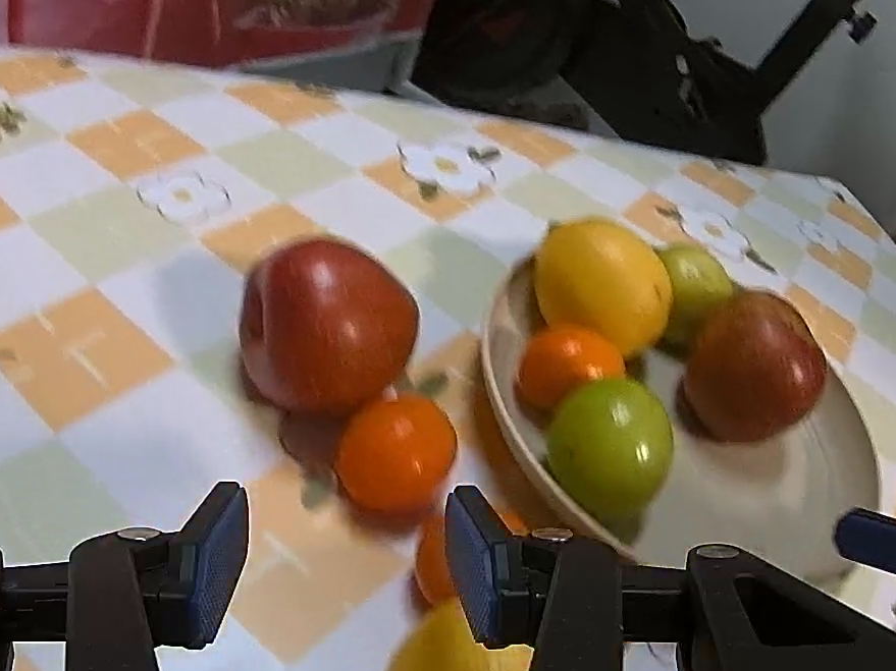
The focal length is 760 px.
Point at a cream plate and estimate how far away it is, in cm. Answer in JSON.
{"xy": [774, 499], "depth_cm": 28.3}
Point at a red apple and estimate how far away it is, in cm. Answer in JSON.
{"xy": [326, 325], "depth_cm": 23.7}
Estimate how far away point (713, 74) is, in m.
0.951
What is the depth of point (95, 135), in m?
0.379
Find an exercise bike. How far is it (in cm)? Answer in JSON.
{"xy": [519, 16], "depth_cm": 128.6}
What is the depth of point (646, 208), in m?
0.447
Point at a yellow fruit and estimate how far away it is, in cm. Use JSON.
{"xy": [598, 274], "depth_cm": 29.0}
